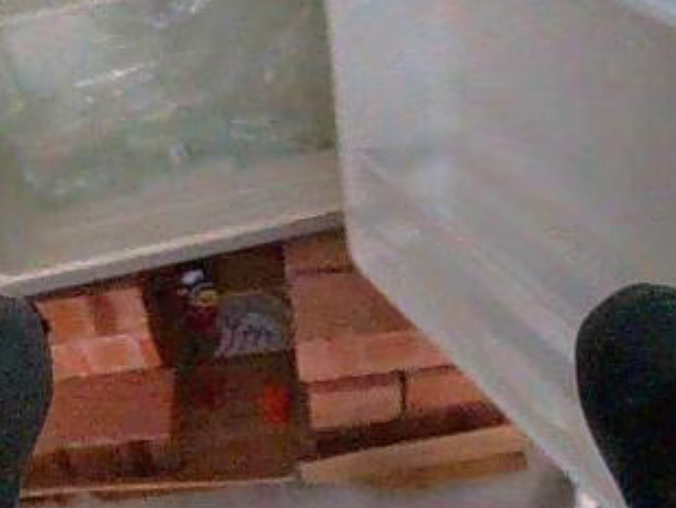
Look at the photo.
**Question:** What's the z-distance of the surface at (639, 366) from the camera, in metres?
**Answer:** 0.092

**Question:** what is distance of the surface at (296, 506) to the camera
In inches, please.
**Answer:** 36.1

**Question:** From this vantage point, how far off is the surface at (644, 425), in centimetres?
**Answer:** 9.0

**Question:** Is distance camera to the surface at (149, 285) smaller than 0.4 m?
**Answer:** No

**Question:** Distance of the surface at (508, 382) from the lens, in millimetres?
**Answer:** 639

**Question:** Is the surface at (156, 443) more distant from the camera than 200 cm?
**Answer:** No

